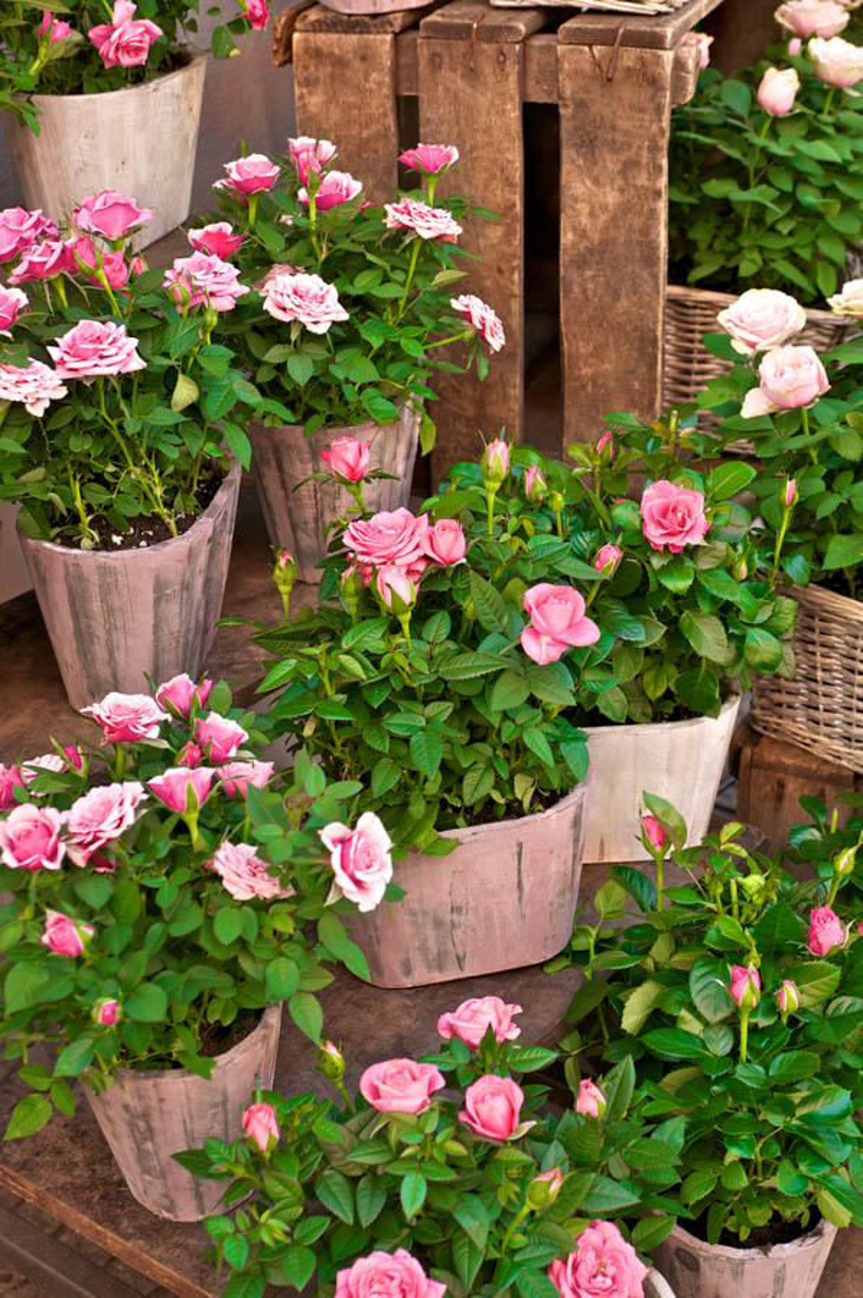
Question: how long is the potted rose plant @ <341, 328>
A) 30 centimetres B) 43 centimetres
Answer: A) 30 centimetres

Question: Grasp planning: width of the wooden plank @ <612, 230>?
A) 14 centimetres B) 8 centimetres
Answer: B) 8 centimetres

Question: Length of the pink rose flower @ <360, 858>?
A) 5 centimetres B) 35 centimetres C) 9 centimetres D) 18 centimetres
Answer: A) 5 centimetres

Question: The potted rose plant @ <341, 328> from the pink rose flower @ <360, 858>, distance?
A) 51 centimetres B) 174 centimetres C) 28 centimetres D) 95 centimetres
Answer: A) 51 centimetres

